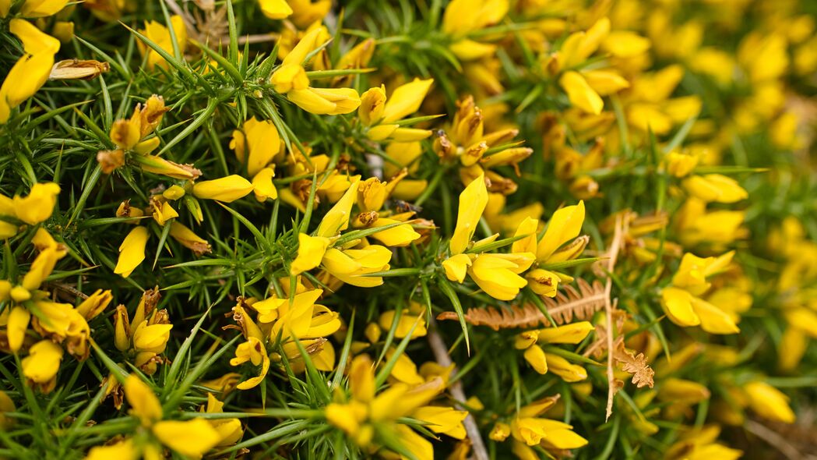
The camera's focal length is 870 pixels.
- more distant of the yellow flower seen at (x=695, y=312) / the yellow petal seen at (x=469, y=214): yellow flower
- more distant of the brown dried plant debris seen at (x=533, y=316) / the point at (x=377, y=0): point at (x=377, y=0)
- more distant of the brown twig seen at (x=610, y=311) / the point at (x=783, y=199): point at (x=783, y=199)
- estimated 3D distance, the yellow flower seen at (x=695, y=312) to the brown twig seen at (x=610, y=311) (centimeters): 2.0
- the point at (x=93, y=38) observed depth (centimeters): 17.9
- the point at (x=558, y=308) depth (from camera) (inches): 6.9
